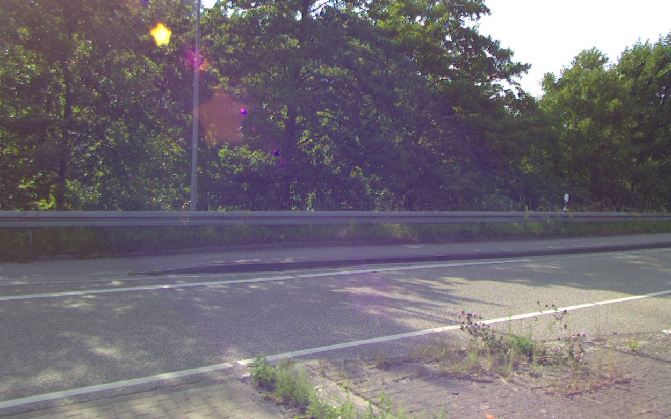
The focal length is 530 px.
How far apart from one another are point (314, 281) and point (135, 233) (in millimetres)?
4604

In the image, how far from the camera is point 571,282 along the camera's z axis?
30.1 feet

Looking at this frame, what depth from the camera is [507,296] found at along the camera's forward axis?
7.72 meters

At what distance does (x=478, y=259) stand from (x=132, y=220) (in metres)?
7.62

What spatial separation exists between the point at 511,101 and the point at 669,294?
68.3 ft

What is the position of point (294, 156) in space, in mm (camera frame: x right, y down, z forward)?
(-1375, -1691, 17352)

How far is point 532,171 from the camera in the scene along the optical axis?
73.7 ft

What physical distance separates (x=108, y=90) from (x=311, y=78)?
10.7 meters

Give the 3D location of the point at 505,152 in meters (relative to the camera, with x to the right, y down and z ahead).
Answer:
(7.00, -2.27, 22.14)

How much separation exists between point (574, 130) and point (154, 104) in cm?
2247

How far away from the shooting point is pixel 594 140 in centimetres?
2661

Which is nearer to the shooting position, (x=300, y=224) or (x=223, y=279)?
(x=223, y=279)

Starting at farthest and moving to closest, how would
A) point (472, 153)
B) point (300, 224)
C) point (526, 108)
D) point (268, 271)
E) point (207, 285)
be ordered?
point (526, 108) > point (472, 153) > point (300, 224) > point (268, 271) > point (207, 285)

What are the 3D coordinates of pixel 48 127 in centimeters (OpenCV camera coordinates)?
(-674, -184, 1206)

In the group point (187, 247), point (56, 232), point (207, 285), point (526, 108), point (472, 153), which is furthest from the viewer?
point (526, 108)

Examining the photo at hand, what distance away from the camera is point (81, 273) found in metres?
8.92

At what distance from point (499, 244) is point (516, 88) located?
15.8 metres

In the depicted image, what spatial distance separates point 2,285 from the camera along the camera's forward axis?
299 inches

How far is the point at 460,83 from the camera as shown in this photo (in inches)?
938

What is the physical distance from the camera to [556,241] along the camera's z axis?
1554 cm

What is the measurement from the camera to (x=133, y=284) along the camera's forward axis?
7.99m

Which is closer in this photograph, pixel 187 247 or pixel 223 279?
pixel 223 279

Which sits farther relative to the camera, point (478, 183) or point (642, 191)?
point (642, 191)
